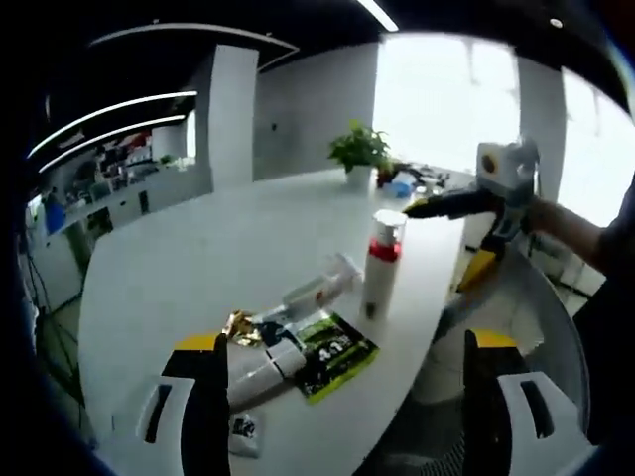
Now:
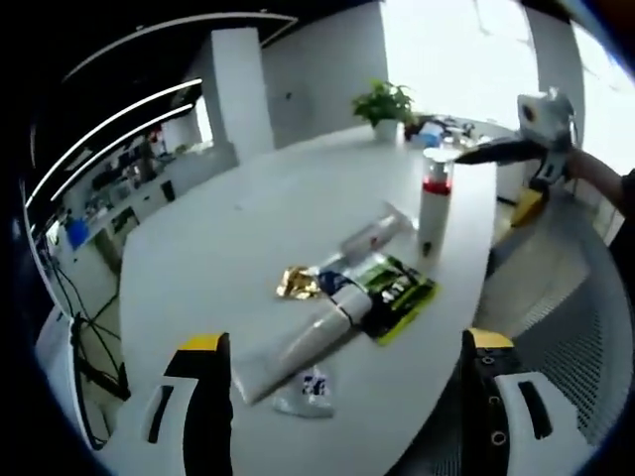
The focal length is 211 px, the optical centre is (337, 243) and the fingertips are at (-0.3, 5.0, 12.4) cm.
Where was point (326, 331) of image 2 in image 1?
[257, 381]
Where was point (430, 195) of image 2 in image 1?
[375, 259]
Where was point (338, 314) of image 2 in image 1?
[271, 368]
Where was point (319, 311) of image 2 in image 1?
[254, 362]
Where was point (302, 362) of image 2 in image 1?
[235, 405]
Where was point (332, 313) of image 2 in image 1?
[265, 366]
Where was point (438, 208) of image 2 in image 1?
[383, 271]
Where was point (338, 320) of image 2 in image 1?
[270, 373]
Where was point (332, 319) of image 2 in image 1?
[265, 372]
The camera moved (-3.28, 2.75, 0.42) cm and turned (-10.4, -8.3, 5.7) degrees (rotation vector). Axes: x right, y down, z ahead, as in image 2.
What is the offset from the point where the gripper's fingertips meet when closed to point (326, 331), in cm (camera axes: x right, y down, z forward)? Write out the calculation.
Match in image 1: (257, 381)
Lens distortion: too large to triangulate
Estimated depth ≈ 21.1 cm
Right of the camera ≈ -1.2 cm
Down from the camera ≈ 9.3 cm
Offset = (right, down, depth) − fingertips = (-1.2, 9.3, 21.1) − (-0.3, 5.0, 12.4) = (-0.9, 4.3, 8.7) cm
If I closed now, would that point be between the fingertips? no
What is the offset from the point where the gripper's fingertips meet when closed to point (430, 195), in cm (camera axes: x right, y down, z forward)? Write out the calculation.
Match in image 1: (375, 259)
Lens distortion: too large to triangulate
Estimated depth ≈ 23.5 cm
Right of the camera ≈ 11.3 cm
Down from the camera ≈ -5.9 cm
Offset = (right, down, depth) − fingertips = (11.3, -5.9, 23.5) − (-0.3, 5.0, 12.4) = (11.6, -10.9, 11.1) cm
If I closed now, would that point be between the fingertips? no
